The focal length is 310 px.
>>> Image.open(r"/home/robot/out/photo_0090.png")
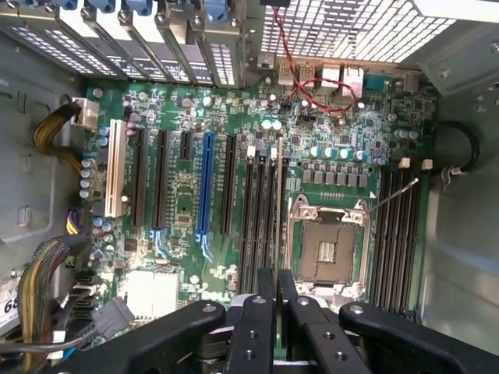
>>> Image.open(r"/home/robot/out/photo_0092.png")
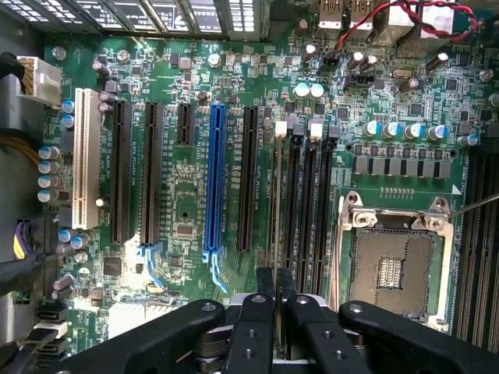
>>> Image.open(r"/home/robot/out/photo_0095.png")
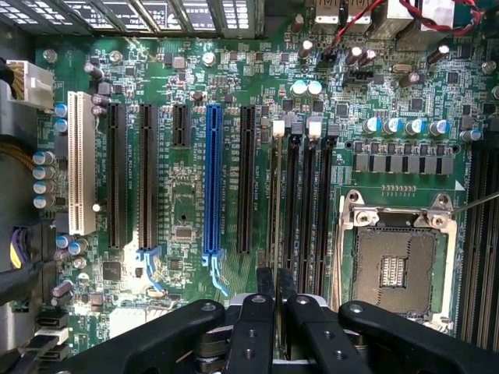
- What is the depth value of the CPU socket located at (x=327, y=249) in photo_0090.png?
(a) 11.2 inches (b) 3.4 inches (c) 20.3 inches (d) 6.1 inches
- a
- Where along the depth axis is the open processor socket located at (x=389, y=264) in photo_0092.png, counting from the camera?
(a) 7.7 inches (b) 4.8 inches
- a
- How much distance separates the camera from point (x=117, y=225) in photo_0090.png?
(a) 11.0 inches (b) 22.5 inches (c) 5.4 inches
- a
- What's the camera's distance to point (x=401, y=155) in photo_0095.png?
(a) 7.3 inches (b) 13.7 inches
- a
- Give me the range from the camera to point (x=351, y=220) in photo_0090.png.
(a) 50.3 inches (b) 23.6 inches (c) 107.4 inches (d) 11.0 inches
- d
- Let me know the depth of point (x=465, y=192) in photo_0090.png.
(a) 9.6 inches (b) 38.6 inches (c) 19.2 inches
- a
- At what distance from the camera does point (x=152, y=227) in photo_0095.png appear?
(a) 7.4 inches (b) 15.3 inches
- a
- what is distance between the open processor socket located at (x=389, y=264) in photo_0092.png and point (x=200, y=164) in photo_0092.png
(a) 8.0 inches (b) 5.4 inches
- b
